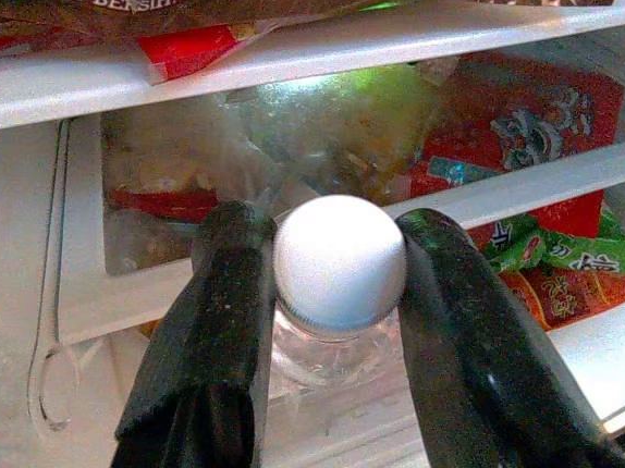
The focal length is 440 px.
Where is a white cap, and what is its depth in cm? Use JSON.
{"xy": [338, 245], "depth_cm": 8.7}
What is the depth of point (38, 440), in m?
0.20
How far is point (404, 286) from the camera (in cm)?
8.6
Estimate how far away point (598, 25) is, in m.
0.22
